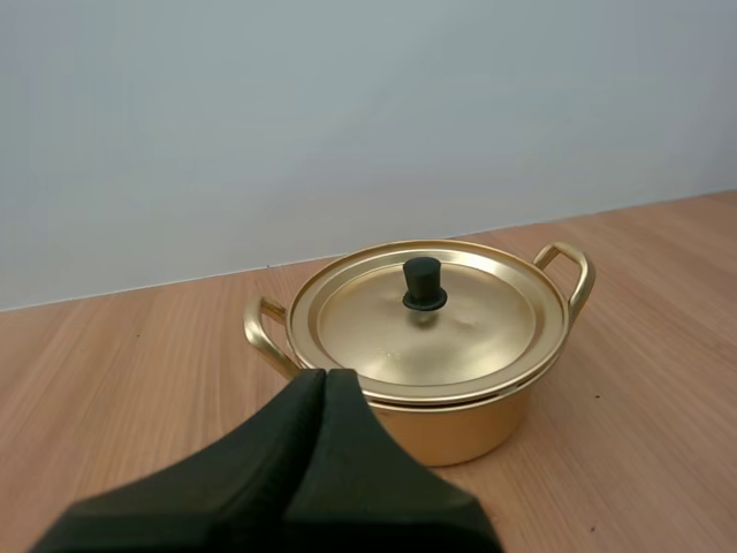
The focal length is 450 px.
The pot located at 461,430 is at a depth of 22.8 cm.
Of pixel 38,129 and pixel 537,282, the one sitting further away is pixel 38,129.
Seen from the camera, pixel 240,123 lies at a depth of 41.7 cm.
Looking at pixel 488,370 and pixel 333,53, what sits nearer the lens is pixel 488,370.
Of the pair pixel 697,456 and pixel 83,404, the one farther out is pixel 83,404.
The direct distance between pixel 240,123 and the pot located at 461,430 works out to 33.7 cm.
